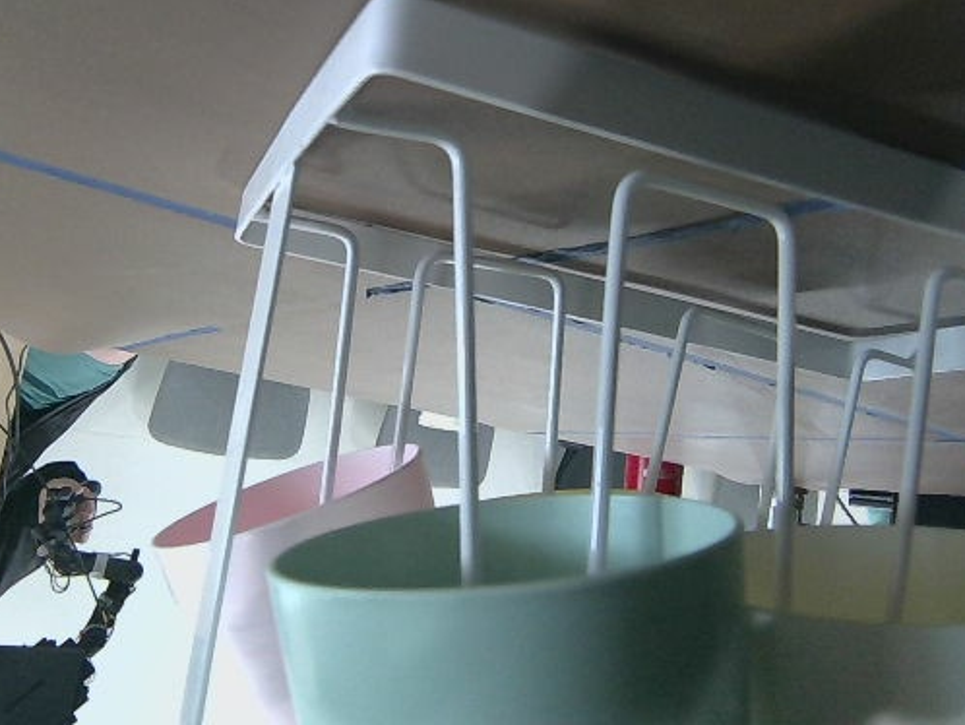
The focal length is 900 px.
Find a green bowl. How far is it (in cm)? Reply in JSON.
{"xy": [388, 642], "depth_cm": 13.2}
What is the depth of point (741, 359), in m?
0.39
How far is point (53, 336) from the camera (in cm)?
62.7
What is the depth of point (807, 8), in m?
0.13
